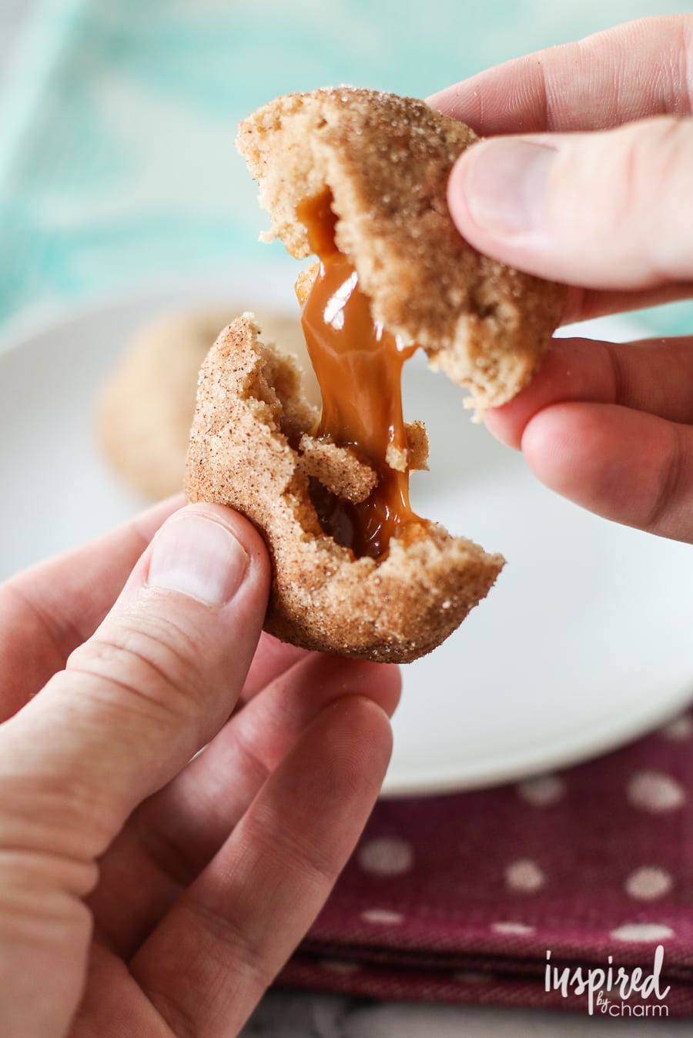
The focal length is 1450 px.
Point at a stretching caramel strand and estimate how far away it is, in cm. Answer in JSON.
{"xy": [356, 390], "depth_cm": 21.6}
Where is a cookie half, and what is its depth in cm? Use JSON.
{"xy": [289, 522], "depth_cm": 20.9}
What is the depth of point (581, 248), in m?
0.19
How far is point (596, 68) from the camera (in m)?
0.26
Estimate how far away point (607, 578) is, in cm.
32.2
